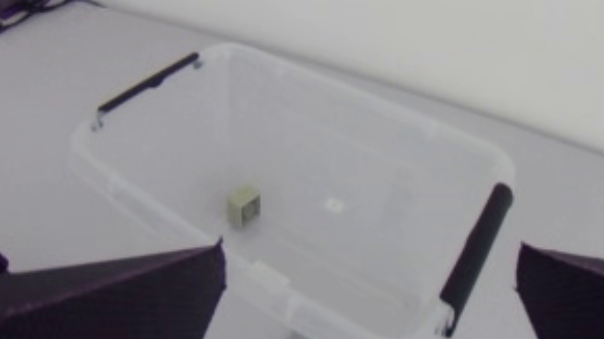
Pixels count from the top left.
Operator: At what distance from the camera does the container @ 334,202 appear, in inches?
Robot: 17.1 inches
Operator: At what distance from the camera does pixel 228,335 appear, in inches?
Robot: 15.7 inches
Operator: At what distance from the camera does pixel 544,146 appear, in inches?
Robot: 23.9 inches
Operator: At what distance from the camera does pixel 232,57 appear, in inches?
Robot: 16.5 inches
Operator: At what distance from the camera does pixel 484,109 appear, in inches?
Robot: 26.0 inches
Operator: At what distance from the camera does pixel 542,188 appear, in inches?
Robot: 21.3 inches
